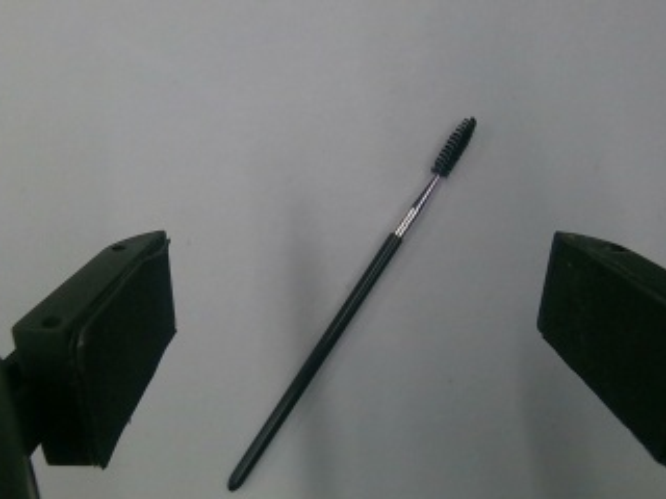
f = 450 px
What depth does the camera see the mascara wand @ column 352, row 302 at in centimeters? Digits only.

18.0

Is it the surface at column 171, row 55 or the surface at column 656, row 391 that's farther from the camera?

surface at column 171, row 55

Work out how far the surface at column 483, row 470 is from the camera's viewpoint. Measure in centimeters. Digits only.

17.5

How far does the camera sit from the surface at column 75, row 188 in centimeters? Digits only.

18.7

How far away does the surface at column 558, row 200 sit from the point where this was shot in centimeters? Digits only.

18.9

depth from camera for the surface at column 510, row 366
Measure in centimeters. Digits only.

18.0

camera to the surface at column 359, row 138 distance pls
Measure in centimeters. Digits only.

19.1

What is the distance between the mascara wand @ column 352, row 302 and the surface at column 483, row 470, measured point to point in centimeters? Digits only.

8.1

